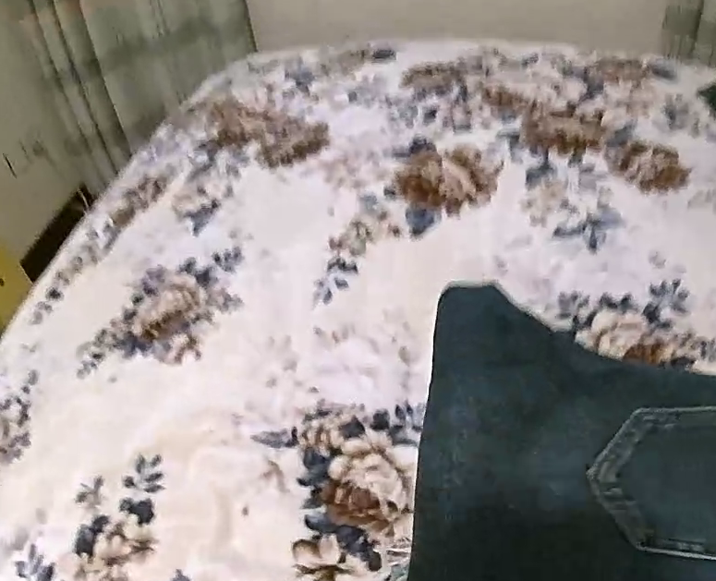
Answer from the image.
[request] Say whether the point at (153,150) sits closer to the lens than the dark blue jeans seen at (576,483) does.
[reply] No
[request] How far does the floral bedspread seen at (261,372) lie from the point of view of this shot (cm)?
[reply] Its depth is about 58.1 cm.
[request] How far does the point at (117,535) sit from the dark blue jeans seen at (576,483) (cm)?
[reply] They're about 43.0 cm apart.
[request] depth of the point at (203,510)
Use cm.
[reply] It's 47.7 cm away.
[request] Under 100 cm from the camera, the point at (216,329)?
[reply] Yes
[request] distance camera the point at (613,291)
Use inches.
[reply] The camera is 23.0 in from the point at (613,291).
